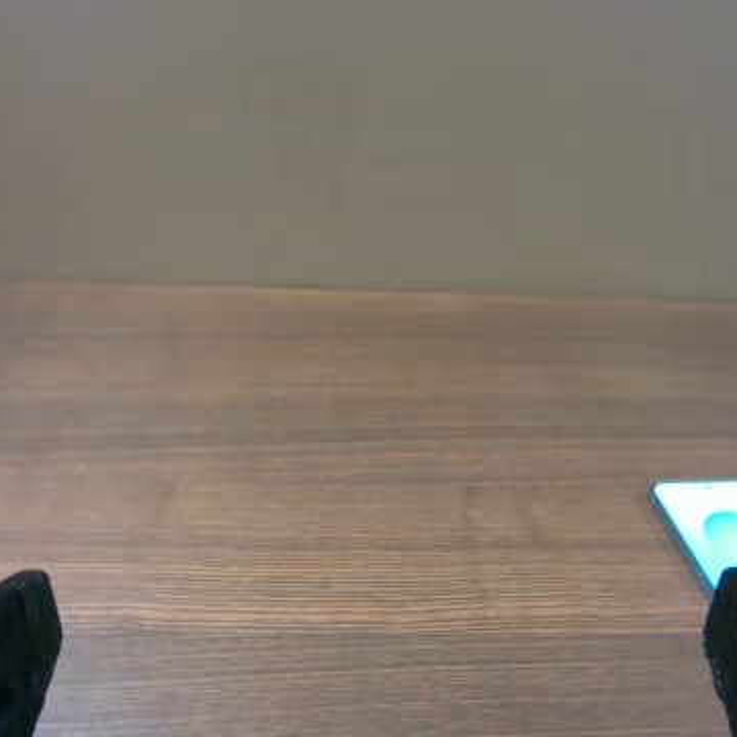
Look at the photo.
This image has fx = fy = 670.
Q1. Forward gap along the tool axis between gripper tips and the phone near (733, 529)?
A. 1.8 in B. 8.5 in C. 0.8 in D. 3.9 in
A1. B. 8.5 in

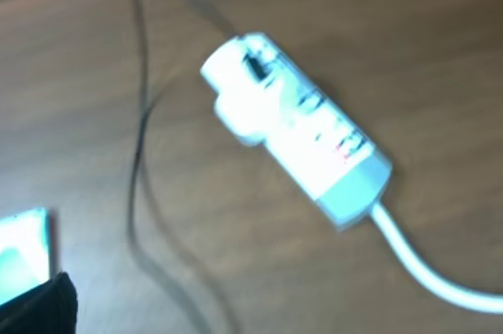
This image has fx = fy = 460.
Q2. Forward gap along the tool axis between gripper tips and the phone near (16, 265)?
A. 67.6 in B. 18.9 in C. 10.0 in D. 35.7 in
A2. C. 10.0 in

